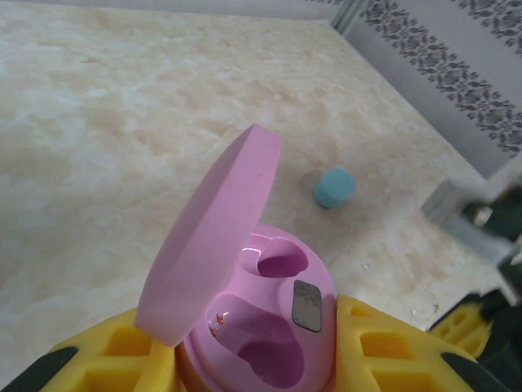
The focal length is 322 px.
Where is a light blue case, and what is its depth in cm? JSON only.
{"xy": [334, 187], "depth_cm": 39.2}
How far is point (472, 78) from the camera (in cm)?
66.1
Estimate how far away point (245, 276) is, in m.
0.087
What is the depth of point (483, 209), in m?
0.140
